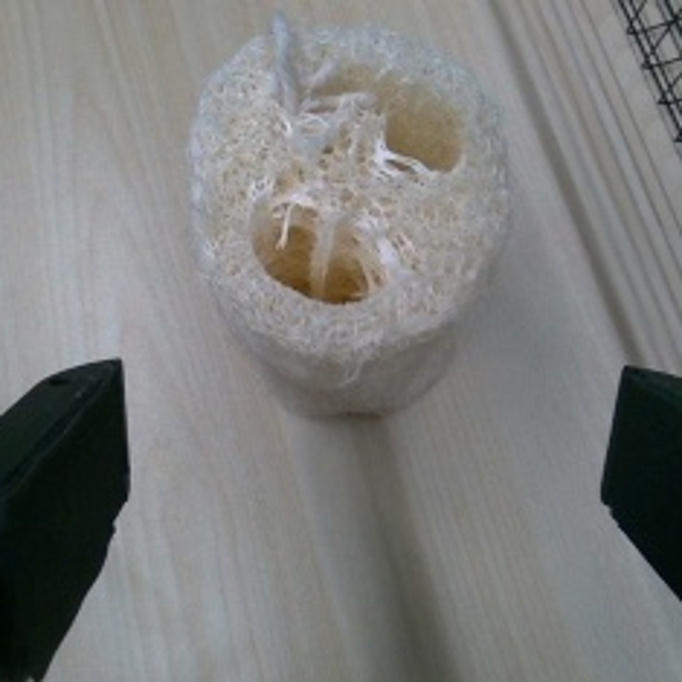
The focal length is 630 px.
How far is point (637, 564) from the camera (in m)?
0.167
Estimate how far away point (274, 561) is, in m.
0.175
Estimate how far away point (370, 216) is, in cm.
10.9
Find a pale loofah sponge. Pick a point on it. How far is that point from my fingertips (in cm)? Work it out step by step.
Where the fingertips would meet: at (353, 384), depth ≈ 11.2 cm
Pale loofah sponge: at (349, 146), depth ≈ 11.0 cm
Ahead = object depth - fingertip depth = 11.0 - 11.2 = -0.2 cm
Right of the fingertips ≈ -0.1 cm
Down from the fingertips ≈ -4.2 cm
Straight-line distance = √(ahead² + right² + down²) = √((-0.2)² + (-0.1)² + (-4.2)²) = 4.2 cm
